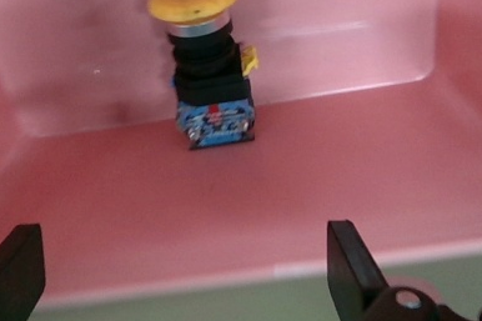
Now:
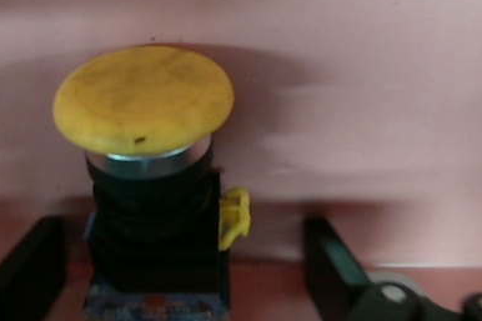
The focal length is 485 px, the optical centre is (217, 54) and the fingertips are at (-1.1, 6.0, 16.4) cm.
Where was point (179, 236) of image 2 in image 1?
[222, 75]
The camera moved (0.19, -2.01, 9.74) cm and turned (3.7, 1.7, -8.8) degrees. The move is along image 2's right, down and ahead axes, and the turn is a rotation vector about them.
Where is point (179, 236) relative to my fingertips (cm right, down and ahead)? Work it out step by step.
Same point in image 1: (222, 75)
Lens distortion: small
Without the rotation = (222, 75) rotated by (-3.7, -1.7, 8.8) degrees = (202, 106)
Disparity in y = 106 - 236 = -130 px
Pixels from centre = 106 - 54 = 52 px
Depth = (focal length × move down - pixels from centre × move ahead) / disparity = (485 × (-2.01) - 52 × 9.74) / (-130) = (-974.85 - 506.48) / (-130) = -1481.33 / (-130) = 11.4 cm
Right of the camera = (x - centre x) × depth / focal length = (179 - 217) × 11.4 / 485 = -0.9 cm
Down from the camera = (y - centre y) × depth / focal length = (236 - 54) × 11.4 / 485 = 4.3 cm
Offset = (right, down, depth) - fingertips = (-0.9, 4.3, 11.4) - (-1.1, 6.0, 16.4) = (0.2, -1.7, -5.0) cm
Between the fingers? no
